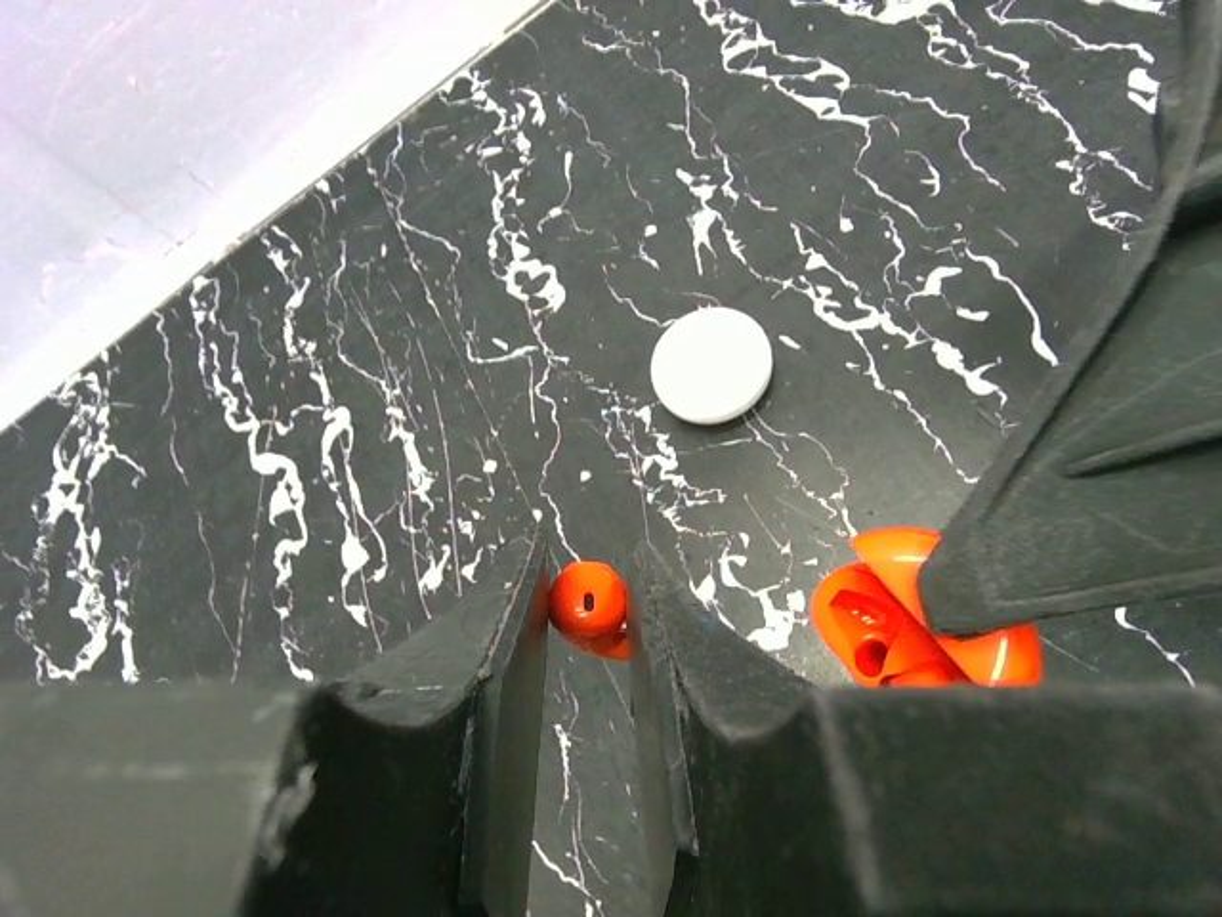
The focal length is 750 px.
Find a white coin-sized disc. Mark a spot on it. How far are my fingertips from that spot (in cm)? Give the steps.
Where the fingertips would meet: pixel (587, 559), depth ≈ 14.9 cm
White coin-sized disc: pixel (711, 367), depth ≈ 30.4 cm
Ahead = object depth - fingertip depth = 30.4 - 14.9 = 15.5 cm
Right of the fingertips ≈ 4.8 cm
Down from the fingertips ≈ -5.8 cm
Straight-line distance = √(ahead² + right² + down²) = √(15.5² + 4.8² + (-5.8)²) = 17.2 cm
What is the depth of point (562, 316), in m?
0.361
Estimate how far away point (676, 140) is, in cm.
37.4
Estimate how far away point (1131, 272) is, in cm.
12.0
